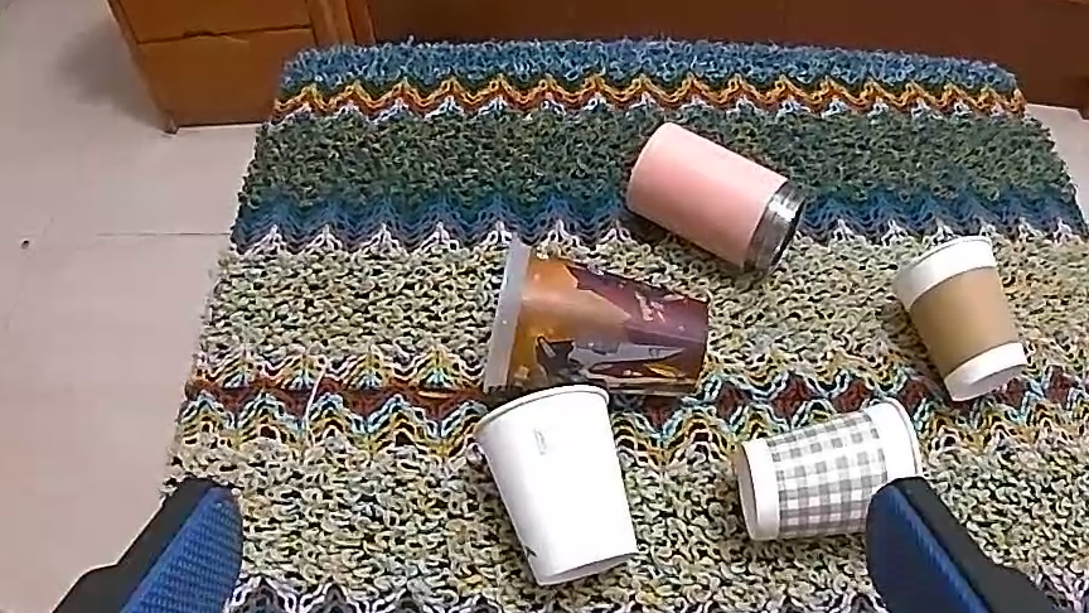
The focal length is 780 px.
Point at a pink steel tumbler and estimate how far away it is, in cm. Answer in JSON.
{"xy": [714, 193], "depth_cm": 46.7}
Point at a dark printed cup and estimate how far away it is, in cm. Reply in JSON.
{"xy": [598, 323], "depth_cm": 40.1}
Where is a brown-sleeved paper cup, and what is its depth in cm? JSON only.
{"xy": [962, 317], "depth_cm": 40.8}
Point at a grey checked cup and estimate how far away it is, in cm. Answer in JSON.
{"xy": [822, 467], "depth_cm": 35.2}
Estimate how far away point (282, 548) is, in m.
0.40
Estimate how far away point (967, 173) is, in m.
0.55
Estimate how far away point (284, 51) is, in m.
1.40
